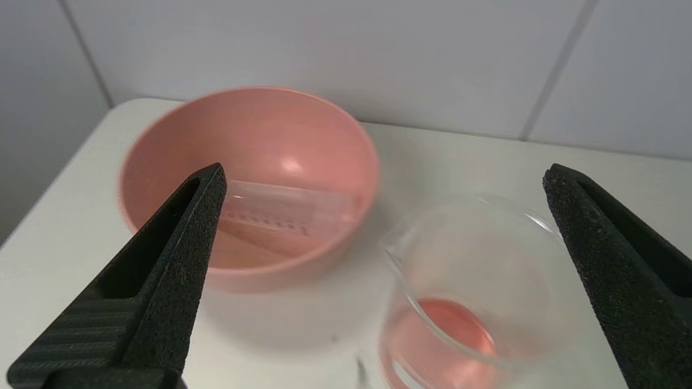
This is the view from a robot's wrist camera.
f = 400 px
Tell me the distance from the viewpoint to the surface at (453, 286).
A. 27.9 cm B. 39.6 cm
A
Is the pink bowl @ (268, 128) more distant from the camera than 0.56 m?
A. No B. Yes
A
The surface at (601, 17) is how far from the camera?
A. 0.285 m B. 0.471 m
A
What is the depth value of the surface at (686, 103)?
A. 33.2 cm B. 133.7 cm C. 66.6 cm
A
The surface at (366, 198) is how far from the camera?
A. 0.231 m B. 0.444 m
A
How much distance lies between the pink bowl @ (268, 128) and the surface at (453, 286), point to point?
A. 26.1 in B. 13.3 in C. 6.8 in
C
